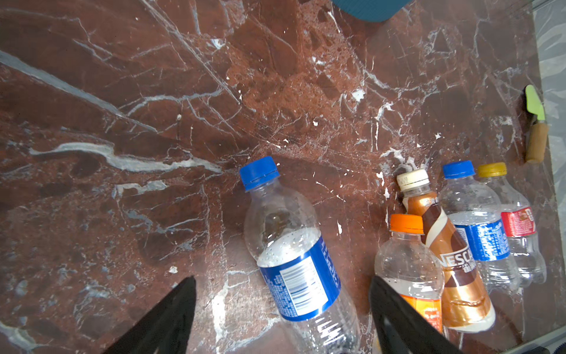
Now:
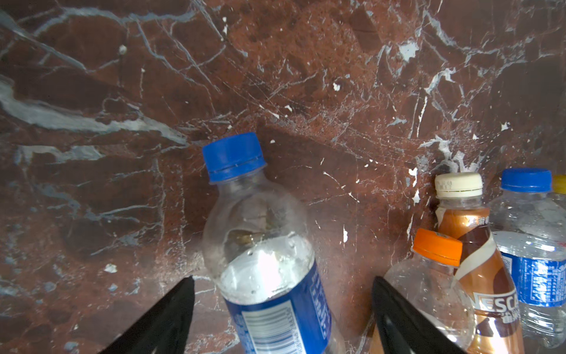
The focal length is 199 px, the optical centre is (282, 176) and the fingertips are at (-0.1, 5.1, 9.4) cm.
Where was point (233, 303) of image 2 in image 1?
[271, 266]
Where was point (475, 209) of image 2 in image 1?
[427, 193]
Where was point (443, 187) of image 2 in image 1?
[402, 182]
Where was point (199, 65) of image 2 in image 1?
[226, 120]
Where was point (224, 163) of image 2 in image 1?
[254, 176]
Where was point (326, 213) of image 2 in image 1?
[323, 212]
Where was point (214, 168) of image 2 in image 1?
[249, 180]
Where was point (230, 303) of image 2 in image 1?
[269, 268]
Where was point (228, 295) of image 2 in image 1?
[268, 262]
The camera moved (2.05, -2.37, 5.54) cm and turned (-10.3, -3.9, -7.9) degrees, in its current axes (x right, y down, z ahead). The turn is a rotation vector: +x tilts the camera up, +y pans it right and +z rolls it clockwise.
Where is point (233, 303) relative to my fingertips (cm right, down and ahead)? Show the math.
Same point in image 1: (271, 266)
Lens distortion: small
Without the rotation = (271, 266) rotated by (10.3, 3.9, 7.9) degrees = (276, 224)
Disparity in y = 224 - 303 = -79 px
Pixels from centre = 224 - 176 = 48 px
Depth = (focal length × move down - pixels from centre × move ahead) / disparity = (199 × (-2.37) - 48 × 5.54) / (-79) = (-471.63 - 265.92) / (-79) = -737.55 / (-79) = 9.3 cm
Right of the camera ≈ -2.3 cm
Down from the camera ≈ 5.6 cm
Offset = (right, down, depth) - fingertips = (-2.3, 5.6, 9.3) - (-0.1, 5.1, 9.4) = (-2.2, 0.5, -0.1) cm
If I closed now, would that point be between the fingertips? maybe
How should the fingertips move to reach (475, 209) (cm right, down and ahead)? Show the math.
Same point in image 1: (427, 193)
Lens distortion: small
Without the rotation = (427, 193) rotated by (10.3, 3.9, 7.9) degrees = (446, 179)
Disparity in y = 179 - 209 = -30 px
Pixels from centre = 179 - 176 = 3 px
Depth = (focal length × move down - pixels from centre × move ahead) / disparity = (199 × (-2.37) - 3 × 5.54) / (-30) = (-471.63 - 16.62) / (-30) = -488.25 / (-30) = 16.3 cm
Right of the camera = (x - centre x) × depth / focal length = (475 - 282) × 16.3 / 199 = 15.8 cm
Down from the camera = (y - centre y) × depth / focal length = (209 - 176) × 16.3 / 199 = 2.7 cm
Offset = (right, down, depth) - fingertips = (15.8, 2.7, 16.3) - (-0.1, 5.1, 9.4) = (15.9, -2.4, 6.9) cm
If I closed now, would that point be between the fingertips? no
